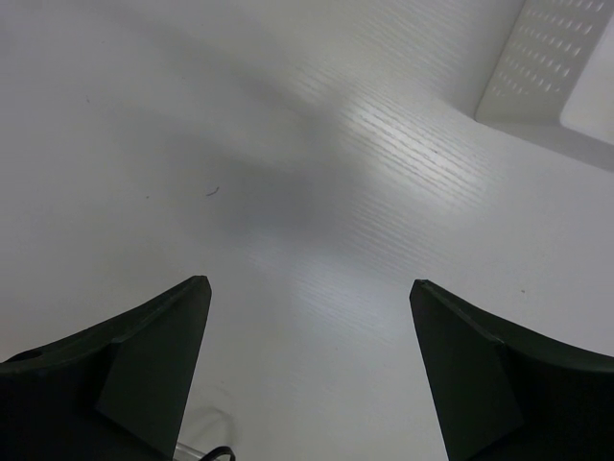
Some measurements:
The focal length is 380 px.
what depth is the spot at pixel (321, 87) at Approx. 25.3 centimeters.
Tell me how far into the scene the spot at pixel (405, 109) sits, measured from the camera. Approx. 25.6 centimeters.
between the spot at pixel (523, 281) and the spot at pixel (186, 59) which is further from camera The spot at pixel (523, 281).
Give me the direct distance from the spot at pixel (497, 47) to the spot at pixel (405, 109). Approx. 6.9 centimeters.
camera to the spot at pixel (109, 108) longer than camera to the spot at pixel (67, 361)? Yes.
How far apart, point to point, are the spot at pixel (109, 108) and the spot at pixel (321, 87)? Approx. 14.9 centimeters.
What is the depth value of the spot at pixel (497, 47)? Approx. 24.2 centimeters.
